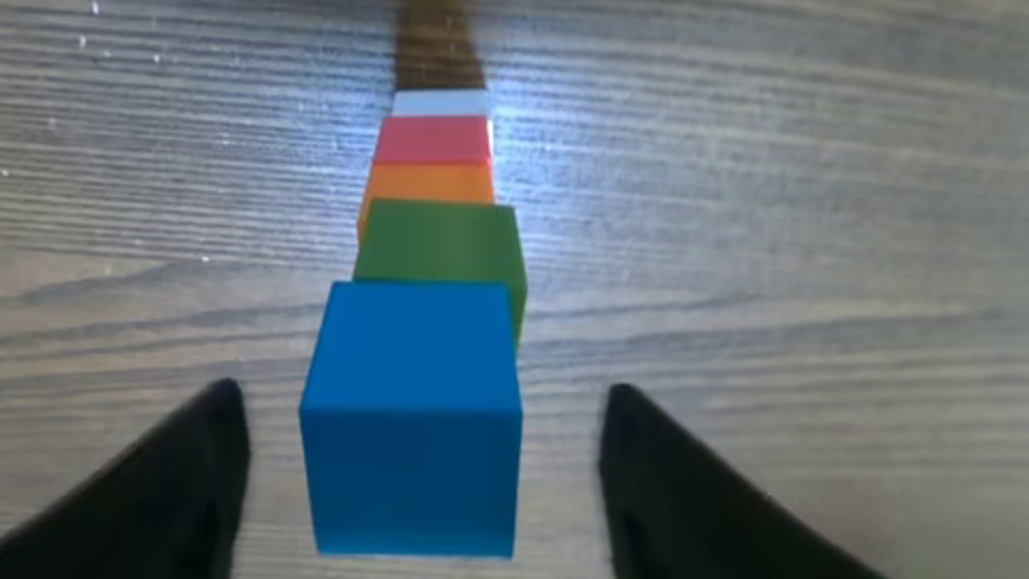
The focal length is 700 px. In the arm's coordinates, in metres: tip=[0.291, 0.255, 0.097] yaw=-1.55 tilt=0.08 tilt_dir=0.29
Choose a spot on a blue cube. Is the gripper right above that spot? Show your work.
Blue cube: at (412, 417)
Going straight down, the gripper lands at: (423, 417)
Error right in the picture ~ -0.002 m
Error up in the picture ~ 0.012 m
Picture right, in the arm's axes = (cos(yaw), sin(yaw)) = (cos(-1.55), sin(-1.55)) = (0.021, -1.000)
Picture up, in the arm's axes = (-sin(yaw), cos(yaw)) = (1.000, 0.021)
Move = error right * picture right + error up * picture up = -0.002 * (0.021, -1.000) + 0.012 * (1.000, 0.021) = (0.012, 0.002) m
Goal = tip + move = (0.291, 0.255) + (0.012, 0.002) = (0.303, 0.257) m
Length of the move = sqrt(0.012**2 + 0.002**2) = 0.012 m
Lined up (within 0.02 m)? 0.012 < 0.02, so yes
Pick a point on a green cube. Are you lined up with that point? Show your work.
Green cube: at (431, 241)
Going straight down, the gripper lands at: (423, 417)
Error right in the picture ~ -0.001 m
Error up in the picture ~ 0.015 m
Picture right, in the arm's axes = (cos(yaw), sin(yaw)) = (cos(-1.55), sin(-1.55)) = (0.021, -1.000)
Picture up, in the arm's axes = (-sin(yaw), cos(yaw)) = (1.000, 0.021)
Move = error right * picture right + error up * picture up = -0.001 * (0.021, -1.000) + 0.015 * (1.000, 0.021) = (0.015, 0.001) m
Goal = tip + move = (0.291, 0.255) + (0.015, 0.001) = (0.306, 0.256) m
Length of the move = sqrt(0.015**2 + 0.001**2) = 0.015 m
Lined up (within 0.02 m)? 0.015 < 0.02, so yes
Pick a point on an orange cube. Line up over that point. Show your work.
Orange cube: at (455, 183)
Going straight down, the gripper lands at: (423, 417)
Error right in the picture ~ 0.003 m
Error up in the picture ~ 0.016 m
Picture right, in the arm's axes = (cos(yaw), sin(yaw)) = (cos(-1.55), sin(-1.55)) = (0.021, -1.000)
Picture up, in the arm's axes = (-sin(yaw), cos(yaw)) = (1.000, 0.021)
Move = error right * picture right + error up * picture up = 0.003 * (0.021, -1.000) + 0.016 * (1.000, 0.021) = (0.016, -0.003) m
Goal = tip + move = (0.291, 0.255) + (0.016, -0.003) = (0.307, 0.252) m
Length of the move = sqrt(0.016**2 + (-0.003)**2) = 0.016 m
Lined up before the move (within 0.02 m)? 0.016 < 0.02, so yes
